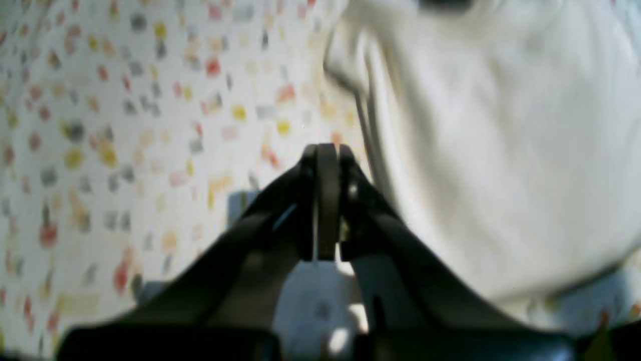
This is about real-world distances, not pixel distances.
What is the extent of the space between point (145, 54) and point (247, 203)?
157mm

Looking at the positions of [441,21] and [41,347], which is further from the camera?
[441,21]

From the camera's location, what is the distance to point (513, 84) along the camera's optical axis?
8.02 inches

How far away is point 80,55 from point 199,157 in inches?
5.73

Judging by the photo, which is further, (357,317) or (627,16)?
(627,16)

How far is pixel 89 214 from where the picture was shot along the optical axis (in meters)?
0.19

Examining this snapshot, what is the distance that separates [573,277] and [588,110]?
121 mm

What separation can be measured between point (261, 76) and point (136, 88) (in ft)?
0.33

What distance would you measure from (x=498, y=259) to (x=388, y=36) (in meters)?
0.19

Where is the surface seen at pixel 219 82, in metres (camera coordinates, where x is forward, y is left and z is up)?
(0.215, 0.085, 0.080)

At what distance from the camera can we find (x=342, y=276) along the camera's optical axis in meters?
0.17

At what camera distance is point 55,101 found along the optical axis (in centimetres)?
21.1

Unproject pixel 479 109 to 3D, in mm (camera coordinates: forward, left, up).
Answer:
(198, -112, 54)

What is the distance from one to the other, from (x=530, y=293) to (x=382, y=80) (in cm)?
17.6

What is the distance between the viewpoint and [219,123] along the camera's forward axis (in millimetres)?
204

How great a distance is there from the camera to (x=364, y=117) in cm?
20.4

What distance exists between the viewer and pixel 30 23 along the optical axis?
0.23m

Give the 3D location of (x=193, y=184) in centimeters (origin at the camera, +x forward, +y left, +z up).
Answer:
(19.1, 9.4, -0.1)

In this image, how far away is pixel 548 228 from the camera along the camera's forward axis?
0.577 feet

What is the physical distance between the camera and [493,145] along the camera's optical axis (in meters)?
0.19
